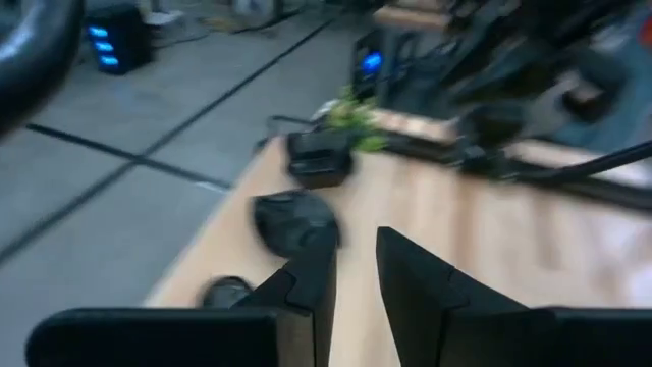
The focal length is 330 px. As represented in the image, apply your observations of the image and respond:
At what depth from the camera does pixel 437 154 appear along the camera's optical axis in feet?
2.402

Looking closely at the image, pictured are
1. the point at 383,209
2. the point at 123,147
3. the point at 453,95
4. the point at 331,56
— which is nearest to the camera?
the point at 453,95

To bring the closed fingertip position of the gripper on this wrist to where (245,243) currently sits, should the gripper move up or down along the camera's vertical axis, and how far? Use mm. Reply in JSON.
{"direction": "down", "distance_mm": 40}

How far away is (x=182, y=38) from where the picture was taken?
3.813 meters

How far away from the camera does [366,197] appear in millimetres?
638

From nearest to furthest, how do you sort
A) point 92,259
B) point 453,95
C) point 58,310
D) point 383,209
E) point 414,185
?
point 453,95
point 383,209
point 414,185
point 58,310
point 92,259

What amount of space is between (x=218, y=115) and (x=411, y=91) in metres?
1.523

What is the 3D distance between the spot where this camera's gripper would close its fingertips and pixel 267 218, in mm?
241

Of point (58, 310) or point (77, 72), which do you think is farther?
point (77, 72)

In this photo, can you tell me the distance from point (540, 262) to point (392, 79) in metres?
2.089

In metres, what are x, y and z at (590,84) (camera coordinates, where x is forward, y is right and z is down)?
(0.255, 0.205, -0.080)

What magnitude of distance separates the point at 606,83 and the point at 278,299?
30.0cm

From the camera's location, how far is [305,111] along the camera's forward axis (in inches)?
104.10

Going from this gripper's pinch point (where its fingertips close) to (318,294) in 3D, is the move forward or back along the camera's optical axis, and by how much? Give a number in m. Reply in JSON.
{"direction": "back", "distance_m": 0.046}

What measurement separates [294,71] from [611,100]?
10.687 feet

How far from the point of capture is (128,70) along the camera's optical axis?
3.019 metres

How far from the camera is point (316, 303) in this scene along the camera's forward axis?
0.199 ft

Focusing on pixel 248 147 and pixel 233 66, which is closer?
pixel 248 147

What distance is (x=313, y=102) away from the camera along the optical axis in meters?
2.779

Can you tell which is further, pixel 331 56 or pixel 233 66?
pixel 331 56

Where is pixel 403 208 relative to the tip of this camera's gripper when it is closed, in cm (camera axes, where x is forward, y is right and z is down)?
(50.7, 13.1, 2.1)

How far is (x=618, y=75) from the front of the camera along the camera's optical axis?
0.787 ft

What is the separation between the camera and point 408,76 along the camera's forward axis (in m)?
2.826

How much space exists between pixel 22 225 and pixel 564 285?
216.9 centimetres

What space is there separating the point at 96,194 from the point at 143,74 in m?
1.683

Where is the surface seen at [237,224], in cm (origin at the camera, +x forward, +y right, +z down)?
(36.7, -10.0, 4.2)

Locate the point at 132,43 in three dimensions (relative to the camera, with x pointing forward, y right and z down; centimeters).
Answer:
(297.8, -178.0, -130.7)
